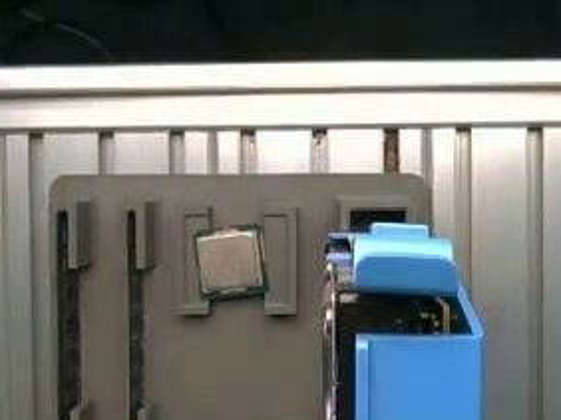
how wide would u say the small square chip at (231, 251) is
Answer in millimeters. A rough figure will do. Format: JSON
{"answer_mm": 36}

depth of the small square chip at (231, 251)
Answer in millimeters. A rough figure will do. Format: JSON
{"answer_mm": 417}

